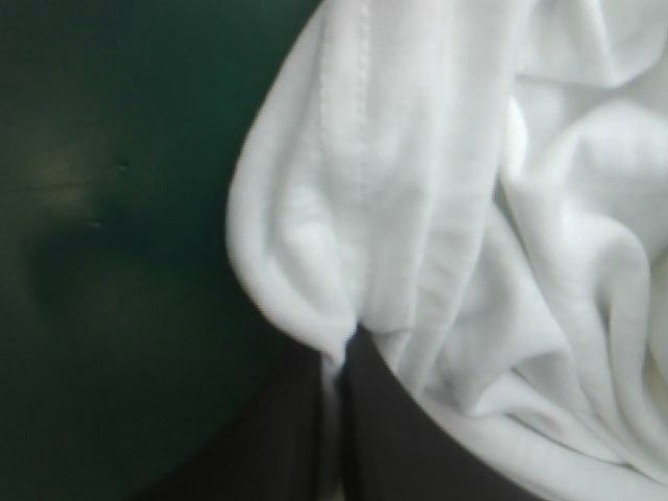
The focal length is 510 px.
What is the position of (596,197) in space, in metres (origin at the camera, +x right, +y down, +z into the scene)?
(0.061, -0.006, 0.120)

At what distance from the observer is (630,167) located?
0.375 feet

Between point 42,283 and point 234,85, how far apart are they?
0.054 metres

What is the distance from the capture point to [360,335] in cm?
10.8

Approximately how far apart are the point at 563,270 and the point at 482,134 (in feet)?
0.129

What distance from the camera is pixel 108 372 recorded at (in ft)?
0.364

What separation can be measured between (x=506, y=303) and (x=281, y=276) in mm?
54

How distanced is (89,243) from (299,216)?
0.132ft

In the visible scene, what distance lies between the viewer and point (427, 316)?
4.70 inches

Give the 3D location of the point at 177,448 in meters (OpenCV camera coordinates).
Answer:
(-0.035, 0.052, 0.121)

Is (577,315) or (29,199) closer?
(29,199)

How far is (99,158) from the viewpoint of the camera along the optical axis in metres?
0.093

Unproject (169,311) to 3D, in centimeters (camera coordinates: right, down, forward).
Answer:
(-3.3, 1.8, 10.7)

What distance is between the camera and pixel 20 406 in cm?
11.1

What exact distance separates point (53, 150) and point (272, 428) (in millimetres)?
61

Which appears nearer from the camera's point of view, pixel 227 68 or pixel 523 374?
pixel 227 68

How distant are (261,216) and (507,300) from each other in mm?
61

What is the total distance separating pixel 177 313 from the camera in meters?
0.108

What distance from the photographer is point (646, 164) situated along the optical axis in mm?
114

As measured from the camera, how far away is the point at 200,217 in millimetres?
100
